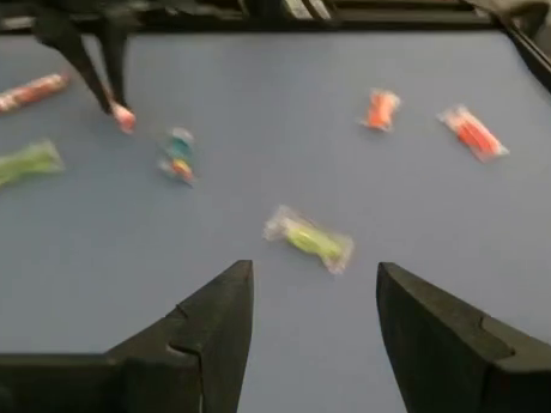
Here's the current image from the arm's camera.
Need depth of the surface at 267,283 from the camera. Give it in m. ~0.301 m.
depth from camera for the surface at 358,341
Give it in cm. ~28.2 cm.
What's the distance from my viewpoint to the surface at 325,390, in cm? ~26.0 cm.
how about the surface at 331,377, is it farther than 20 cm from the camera Yes.
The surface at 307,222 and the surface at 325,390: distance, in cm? ~13.3 cm.
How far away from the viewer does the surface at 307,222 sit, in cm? ~33.2 cm.
